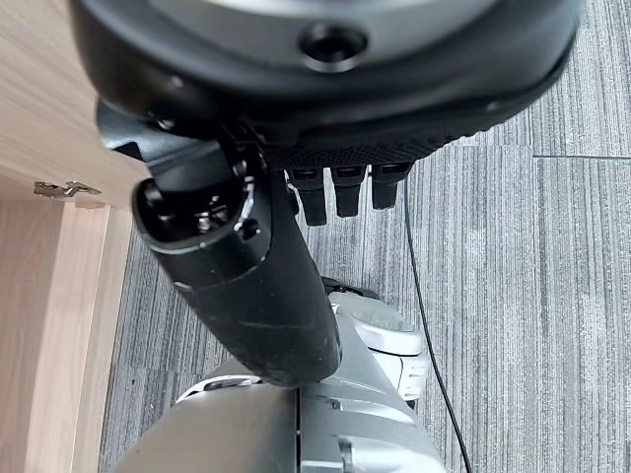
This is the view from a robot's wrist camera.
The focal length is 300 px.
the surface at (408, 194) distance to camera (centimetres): 57
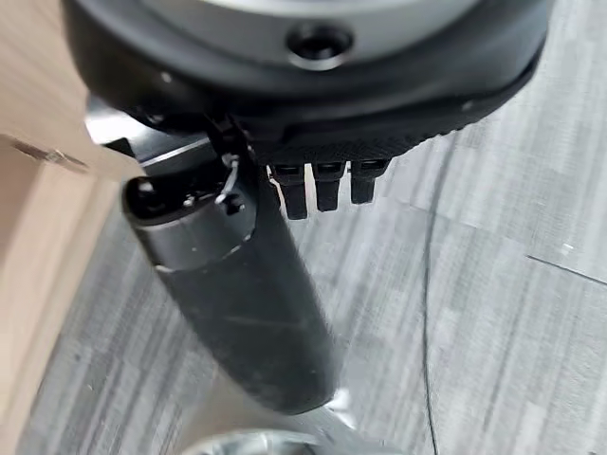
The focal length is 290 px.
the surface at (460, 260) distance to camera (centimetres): 53
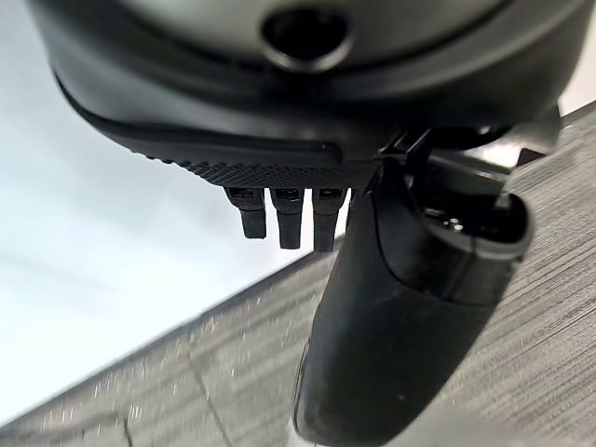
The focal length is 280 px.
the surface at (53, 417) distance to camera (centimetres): 45
